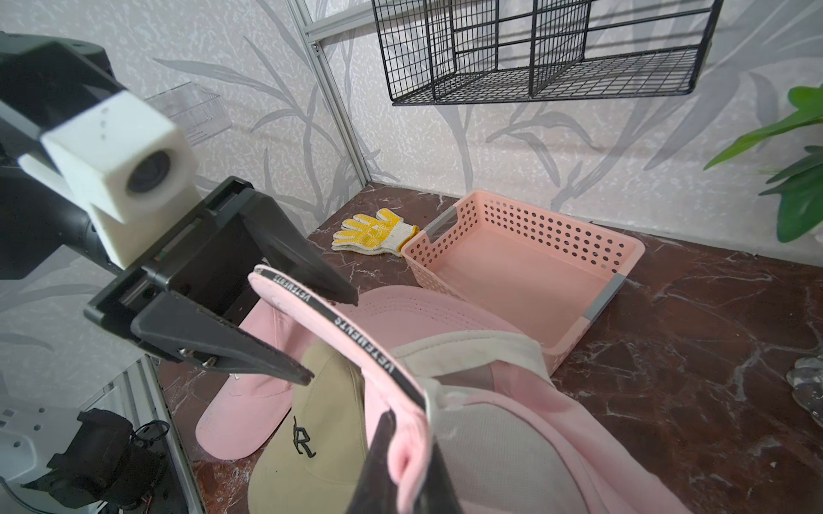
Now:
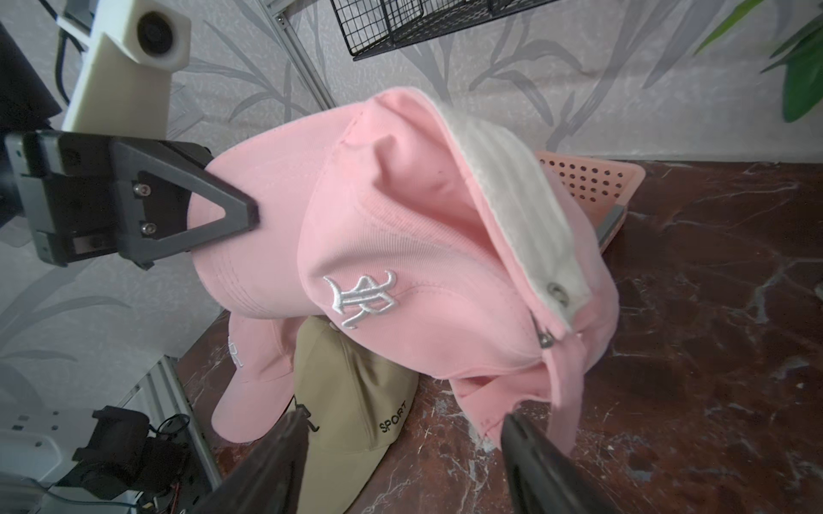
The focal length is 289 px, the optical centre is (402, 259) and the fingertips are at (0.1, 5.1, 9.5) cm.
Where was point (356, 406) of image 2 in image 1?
[357, 437]
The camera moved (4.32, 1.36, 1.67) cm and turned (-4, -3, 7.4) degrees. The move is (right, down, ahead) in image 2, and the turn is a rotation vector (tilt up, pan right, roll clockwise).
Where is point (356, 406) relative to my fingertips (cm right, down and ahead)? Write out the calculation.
Same point in image 1: (357, 437)
Lens distortion: small
With the camera's turn undone = (357, 437) rotated by (4, 3, -7.4) degrees = (395, 413)
Disparity in x = 395 - 356 = 39 px
Pixels from centre = 395 - 402 = -7 px
Depth = (focal length * move right - pixels from centre * move ahead) / disparity = (289 * 4.32 - (-7) * 1.67) / 39 = (1248.48 - (-11.69)) / 39 = 1260.17 / 39 = 32.3 cm
Right of the camera ≈ -5.1 cm
Down from the camera ≈ 15.4 cm
Offset = (right, down, depth) - fingertips = (-5.1, 15.4, 32.3) - (0.1, 5.1, 9.5) = (-5.2, 10.3, 22.8) cm
Between the fingers? no
